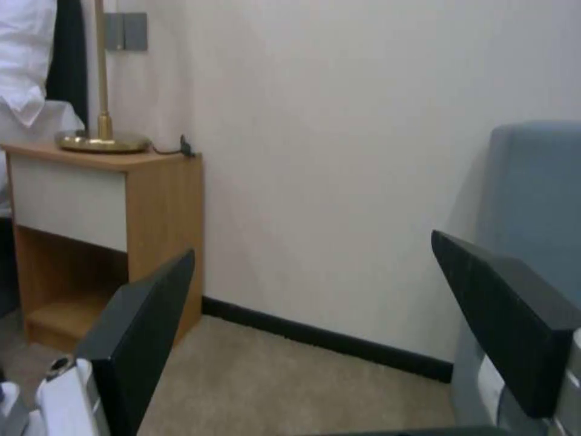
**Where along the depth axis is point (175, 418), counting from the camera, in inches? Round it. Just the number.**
28

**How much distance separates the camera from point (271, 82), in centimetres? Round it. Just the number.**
90

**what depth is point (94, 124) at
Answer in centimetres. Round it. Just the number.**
109

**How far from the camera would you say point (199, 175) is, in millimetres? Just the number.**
958

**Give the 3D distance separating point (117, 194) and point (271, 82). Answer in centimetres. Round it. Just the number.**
48

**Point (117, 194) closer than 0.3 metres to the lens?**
nope

